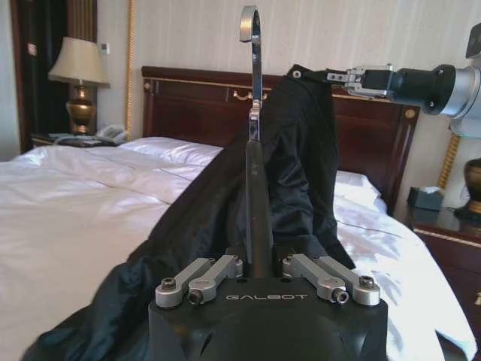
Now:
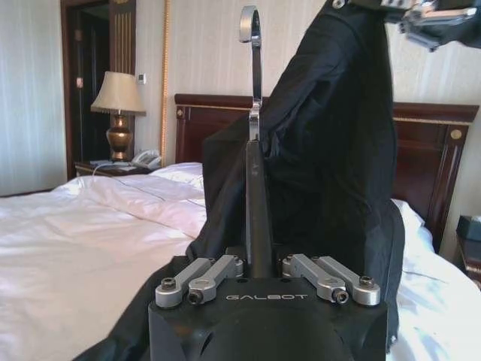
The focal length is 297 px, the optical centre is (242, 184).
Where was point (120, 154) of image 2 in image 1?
[82, 127]
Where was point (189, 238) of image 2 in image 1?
[165, 203]
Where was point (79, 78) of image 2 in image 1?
[31, 44]
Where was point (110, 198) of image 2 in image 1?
[77, 168]
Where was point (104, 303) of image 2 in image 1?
[85, 257]
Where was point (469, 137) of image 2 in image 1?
[420, 116]
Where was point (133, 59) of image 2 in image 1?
[95, 25]
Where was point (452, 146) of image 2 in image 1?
[406, 124]
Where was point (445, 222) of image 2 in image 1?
[398, 193]
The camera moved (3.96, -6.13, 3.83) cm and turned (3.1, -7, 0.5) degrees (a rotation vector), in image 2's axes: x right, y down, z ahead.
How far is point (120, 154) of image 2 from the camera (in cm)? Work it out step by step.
In image 1: (82, 127)
Lens distortion: small
Without the rotation = (82, 127) rotated by (-3.1, 7, -0.5) degrees = (127, 147)
Disparity in x = 127 - 120 = 7 px, too small to triangulate
Depth ≈ 256.4 cm
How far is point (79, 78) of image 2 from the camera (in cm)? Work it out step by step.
In image 1: (31, 44)
Lens distortion: small
Without the rotation = (31, 44) rotated by (-3.1, 7, -0.5) degrees = (84, 74)
Disparity in x = 84 - 79 = 5 px, too small to triangulate
Depth ≈ 329.3 cm
